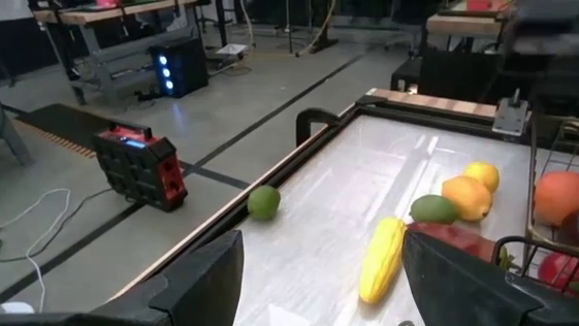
**The yellow fruit located at column 467, row 192 stays where it is. Does the yellow corn cob need to move up or down in the image to get there?**
up

**Horizontally speaking, does the yellow corn cob need to move left or right to be in the middle of the image?**
left

**Is a gripper opening of 20 cm wide enough to fit around the yellow fruit located at column 467, row 192?**
Yes

**With the wrist camera held in place, toward which side should the yellow fruit located at column 467, row 192 be moved to centre it horizontally in the image?**
left

